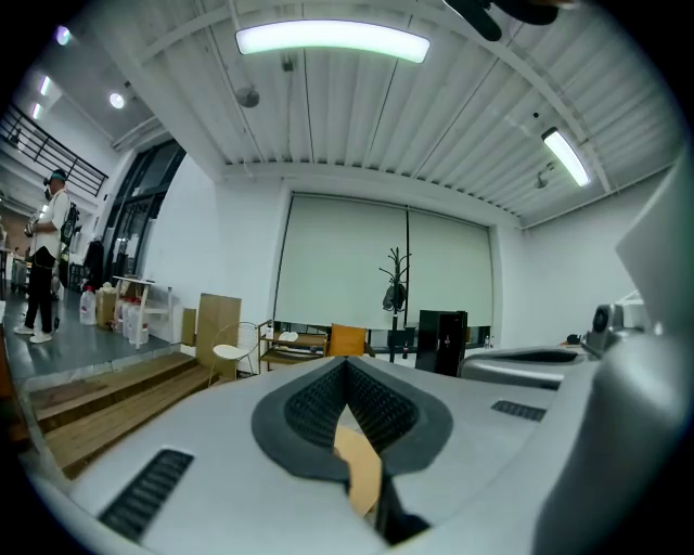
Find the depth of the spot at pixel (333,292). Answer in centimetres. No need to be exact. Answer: Roughly 210 centimetres
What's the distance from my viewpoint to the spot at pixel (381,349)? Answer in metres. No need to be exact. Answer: Roughly 2.12 metres
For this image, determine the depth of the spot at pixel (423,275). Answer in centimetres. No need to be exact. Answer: Roughly 226 centimetres
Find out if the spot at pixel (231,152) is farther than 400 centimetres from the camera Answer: No
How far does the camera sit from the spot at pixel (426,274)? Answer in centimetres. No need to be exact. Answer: Roughly 227 centimetres
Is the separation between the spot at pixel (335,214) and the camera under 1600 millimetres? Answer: No
